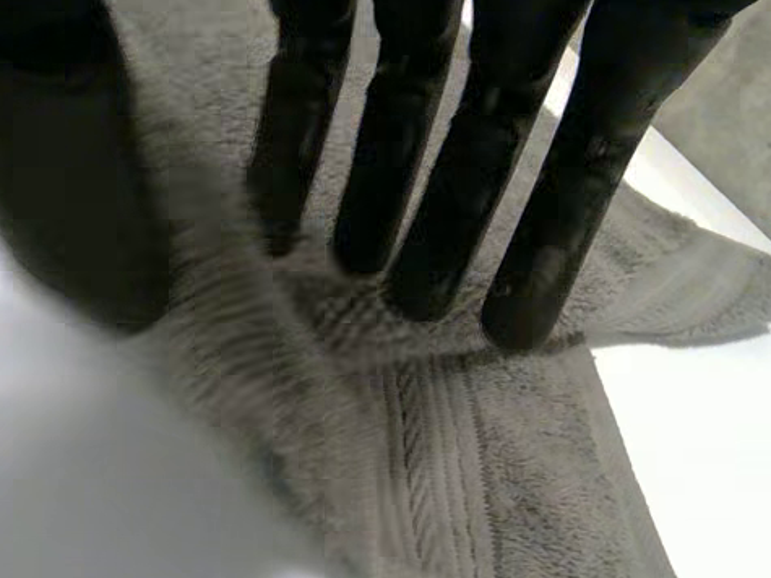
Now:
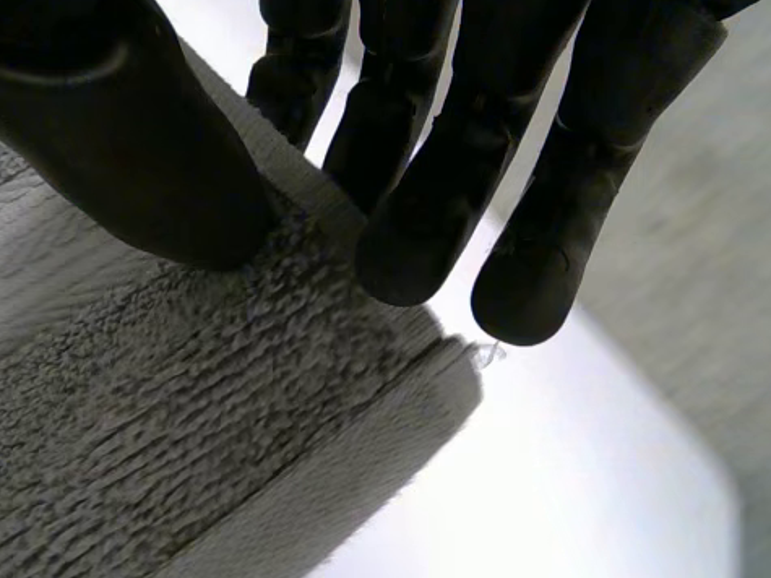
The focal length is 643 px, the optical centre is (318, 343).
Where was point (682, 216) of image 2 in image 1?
out of view
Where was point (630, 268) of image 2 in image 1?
out of view
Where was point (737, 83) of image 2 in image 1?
out of view
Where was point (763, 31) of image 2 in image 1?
out of view
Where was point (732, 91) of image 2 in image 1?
out of view
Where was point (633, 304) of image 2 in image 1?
out of view
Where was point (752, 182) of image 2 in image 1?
out of view
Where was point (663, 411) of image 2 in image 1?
out of view
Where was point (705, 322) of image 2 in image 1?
out of view
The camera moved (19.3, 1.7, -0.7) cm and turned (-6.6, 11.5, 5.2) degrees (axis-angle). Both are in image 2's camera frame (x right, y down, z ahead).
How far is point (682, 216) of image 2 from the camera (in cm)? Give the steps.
Match in image 1: out of view, so can't triangulate
Depth ≈ 56.5 cm
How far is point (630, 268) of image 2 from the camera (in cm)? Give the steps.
Match in image 1: out of view, so can't triangulate
Depth ≈ 60.1 cm
